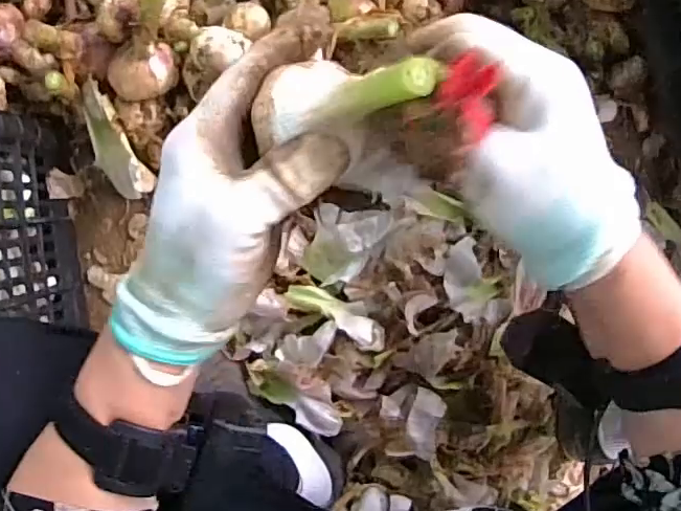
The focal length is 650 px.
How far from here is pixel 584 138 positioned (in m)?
0.238

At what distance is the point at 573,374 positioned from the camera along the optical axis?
0.294 meters

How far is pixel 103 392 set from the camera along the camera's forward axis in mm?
274

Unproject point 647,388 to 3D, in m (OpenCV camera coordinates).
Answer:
(0.139, 0.065, 0.268)

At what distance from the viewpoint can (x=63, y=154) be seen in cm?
63.8

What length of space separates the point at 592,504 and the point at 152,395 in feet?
1.039

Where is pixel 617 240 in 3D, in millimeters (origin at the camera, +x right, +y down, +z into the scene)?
(109, -3, 239)

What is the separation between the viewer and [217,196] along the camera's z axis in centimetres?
25.0

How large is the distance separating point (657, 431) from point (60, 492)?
10.95 inches

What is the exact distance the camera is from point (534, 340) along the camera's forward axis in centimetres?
31.3

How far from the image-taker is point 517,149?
23.1 cm

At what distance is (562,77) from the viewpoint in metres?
0.241

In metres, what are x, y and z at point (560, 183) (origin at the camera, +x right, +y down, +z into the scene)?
(0.083, -0.025, 0.232)

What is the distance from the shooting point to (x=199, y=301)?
0.264 m
